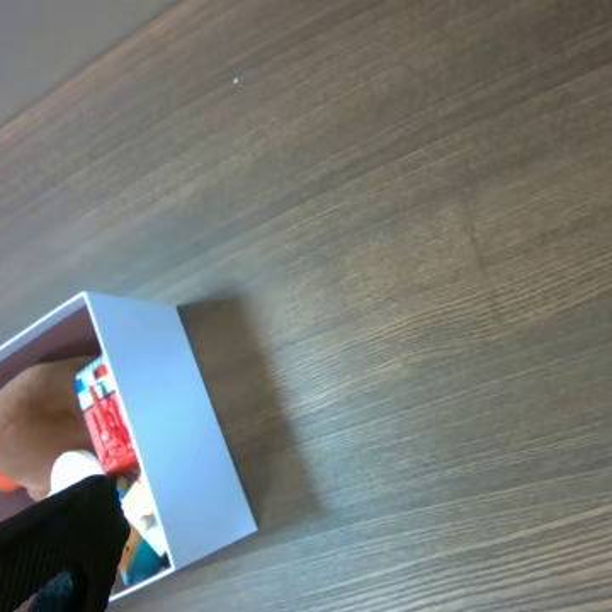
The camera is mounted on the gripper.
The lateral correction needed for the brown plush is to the left.
